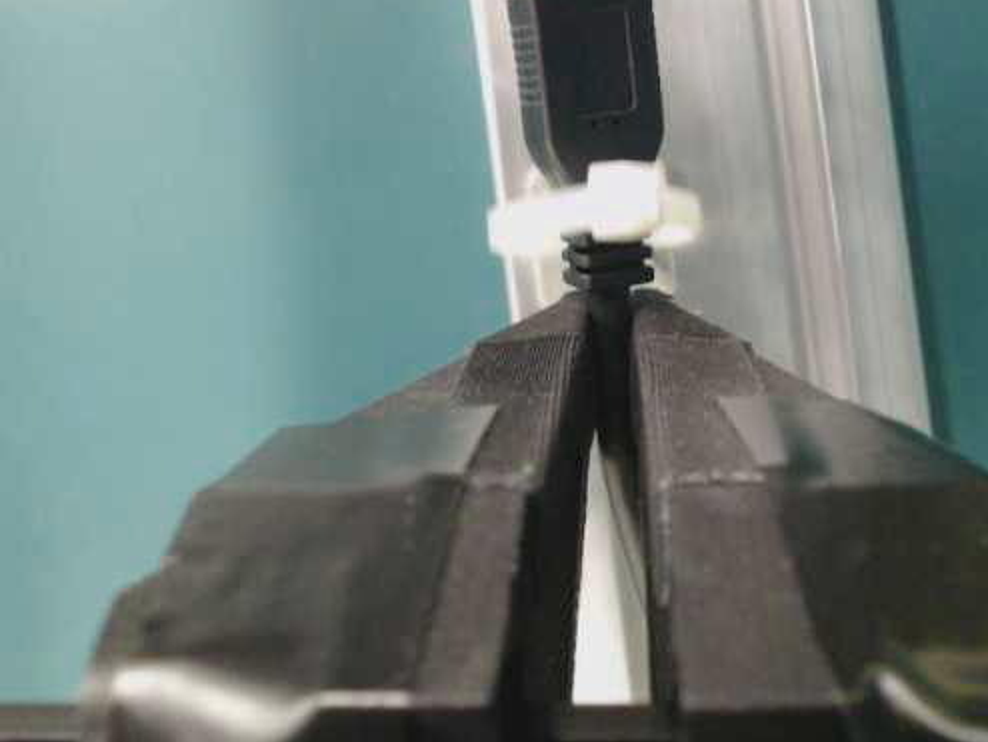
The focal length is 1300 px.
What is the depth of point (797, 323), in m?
0.194
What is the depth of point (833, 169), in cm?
19.5
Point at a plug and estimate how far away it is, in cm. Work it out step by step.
Pixel: (585, 39)
Edges: (512, 35), (652, 21)
Size in pixels = √((652 - 512)² + (35 - 21)²) = 141 px
Real size ≈ 1.7 cm
Distance = focal length × real size / size in pixels = 1300 × 1.7 / 141 = 15.7 cm
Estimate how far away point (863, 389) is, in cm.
19.4
